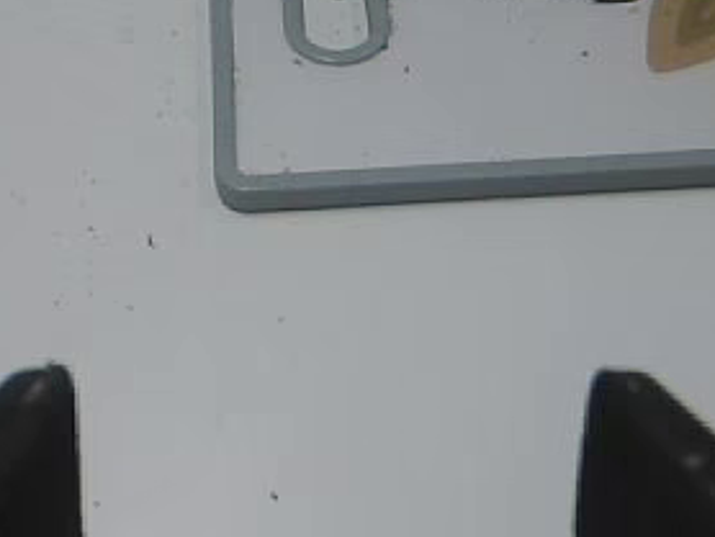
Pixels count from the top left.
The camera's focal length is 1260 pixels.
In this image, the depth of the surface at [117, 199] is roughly 42.0 cm.
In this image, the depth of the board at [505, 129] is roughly 43.4 cm.
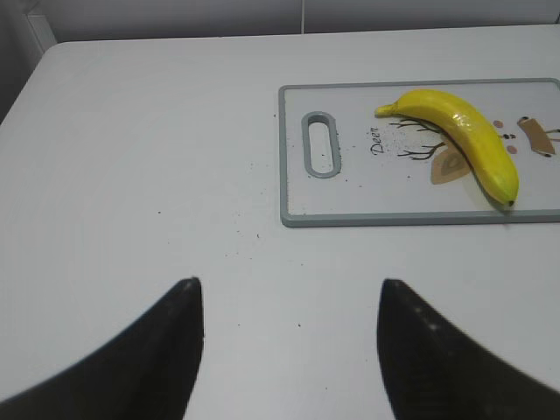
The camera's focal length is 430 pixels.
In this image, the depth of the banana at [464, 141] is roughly 45.7 cm.
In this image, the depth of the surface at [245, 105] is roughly 54.5 cm.
